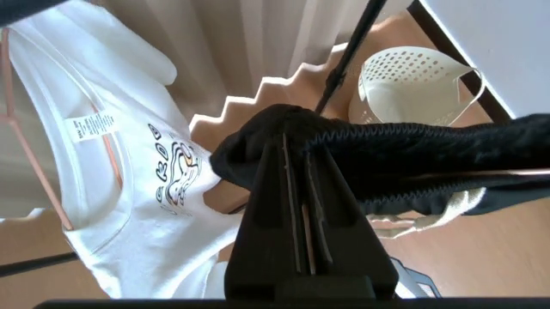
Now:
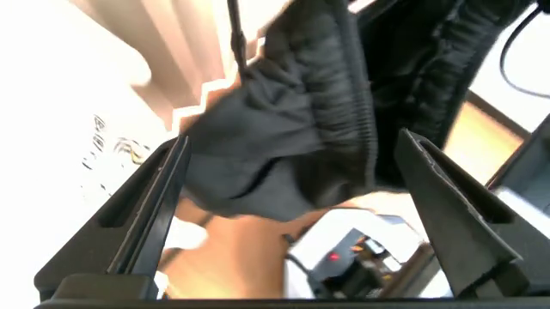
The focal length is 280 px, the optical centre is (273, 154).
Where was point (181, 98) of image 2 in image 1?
[239, 87]
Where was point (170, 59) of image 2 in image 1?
[243, 50]
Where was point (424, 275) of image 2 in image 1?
out of view
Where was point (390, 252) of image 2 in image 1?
out of view
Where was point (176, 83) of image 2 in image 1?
[240, 73]
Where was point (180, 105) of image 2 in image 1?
[235, 92]
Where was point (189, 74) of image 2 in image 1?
[255, 67]
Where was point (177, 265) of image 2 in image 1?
hidden
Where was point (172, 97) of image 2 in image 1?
[231, 84]
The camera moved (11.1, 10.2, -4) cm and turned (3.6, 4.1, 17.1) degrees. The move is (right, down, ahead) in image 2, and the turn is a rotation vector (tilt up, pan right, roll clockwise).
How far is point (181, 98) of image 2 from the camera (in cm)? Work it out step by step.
In image 1: (239, 87)
Lens distortion: small
Without the rotation = (239, 87) rotated by (-3.6, -4.1, -17.1) degrees = (204, 120)
Disparity in x = 204 − 181 = 23 px
Pixels from centre = 204 − 273 = -69 px
Depth = (focal length × move right − pixels from centre × move ahead) / disparity = (280 × 11.1 − (-69) × (-4)) / 23 = (3108 − 276) / 23 = 2832 / 23 = 123.1 cm
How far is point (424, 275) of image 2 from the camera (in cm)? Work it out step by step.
In image 1: out of view, so can't triangulate
Depth by eye ≈ 40.4 cm
